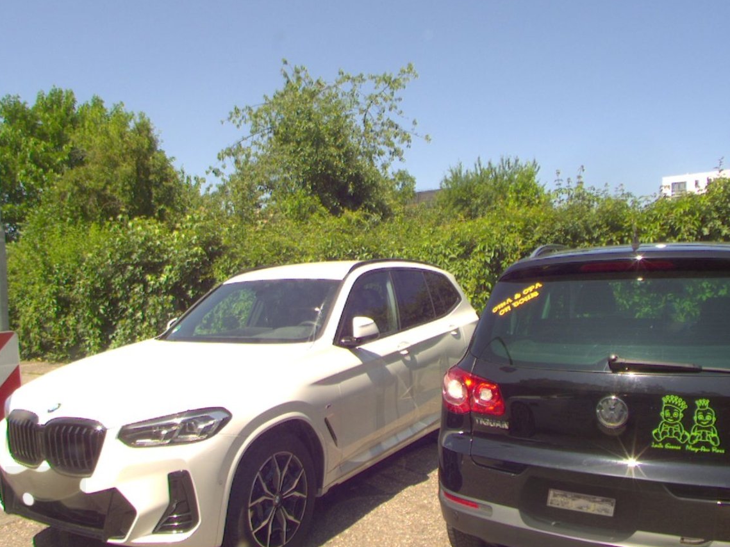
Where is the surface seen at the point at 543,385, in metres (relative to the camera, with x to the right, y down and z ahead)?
(0.71, 0.43, 2.54)

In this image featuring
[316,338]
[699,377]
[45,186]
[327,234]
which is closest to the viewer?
[699,377]

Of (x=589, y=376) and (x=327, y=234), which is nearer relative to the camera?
(x=589, y=376)

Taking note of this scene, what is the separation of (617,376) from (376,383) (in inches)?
83.7

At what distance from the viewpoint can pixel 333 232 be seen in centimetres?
1149

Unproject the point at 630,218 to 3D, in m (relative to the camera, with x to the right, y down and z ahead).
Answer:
(3.17, -0.63, 7.77)

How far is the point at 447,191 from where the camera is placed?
29.3 meters

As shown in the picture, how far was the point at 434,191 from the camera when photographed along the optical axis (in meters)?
29.3

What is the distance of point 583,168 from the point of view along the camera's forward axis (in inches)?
314

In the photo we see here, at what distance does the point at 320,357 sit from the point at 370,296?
1.05 m

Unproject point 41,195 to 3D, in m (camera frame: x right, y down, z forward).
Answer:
(-12.82, -2.97, 24.62)

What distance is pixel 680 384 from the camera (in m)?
2.22

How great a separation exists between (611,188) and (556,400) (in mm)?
5998

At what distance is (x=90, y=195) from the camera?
1599cm

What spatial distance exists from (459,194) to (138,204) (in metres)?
15.9

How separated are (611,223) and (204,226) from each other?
6.52 meters

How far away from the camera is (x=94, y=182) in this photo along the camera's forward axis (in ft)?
52.9

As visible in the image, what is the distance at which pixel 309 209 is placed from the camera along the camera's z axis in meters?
13.8

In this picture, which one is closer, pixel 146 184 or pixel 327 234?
pixel 327 234

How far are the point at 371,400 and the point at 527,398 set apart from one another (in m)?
1.78

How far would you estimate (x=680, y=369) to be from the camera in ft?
7.76

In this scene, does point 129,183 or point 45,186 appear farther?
point 45,186

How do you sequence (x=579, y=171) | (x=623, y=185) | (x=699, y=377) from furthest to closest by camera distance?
1. (x=623, y=185)
2. (x=579, y=171)
3. (x=699, y=377)
